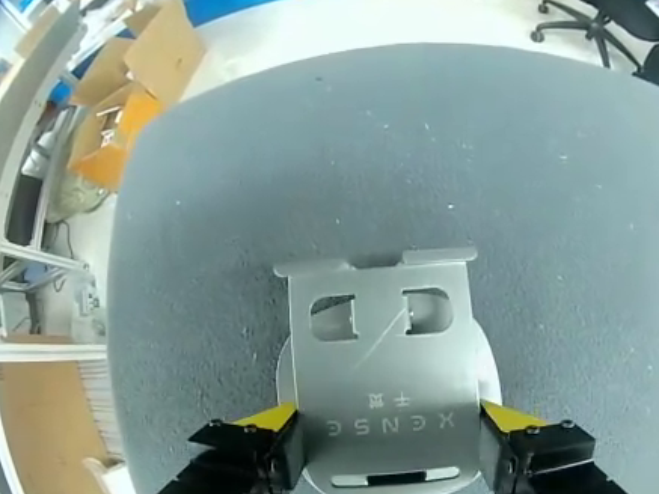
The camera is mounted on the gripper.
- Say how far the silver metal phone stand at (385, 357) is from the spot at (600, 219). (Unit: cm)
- about 12.9 cm
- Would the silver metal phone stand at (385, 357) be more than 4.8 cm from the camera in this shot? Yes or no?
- yes
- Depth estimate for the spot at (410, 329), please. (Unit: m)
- about 0.101 m
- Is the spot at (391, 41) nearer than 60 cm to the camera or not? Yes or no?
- no
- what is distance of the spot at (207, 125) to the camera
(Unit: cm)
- about 17.1 cm
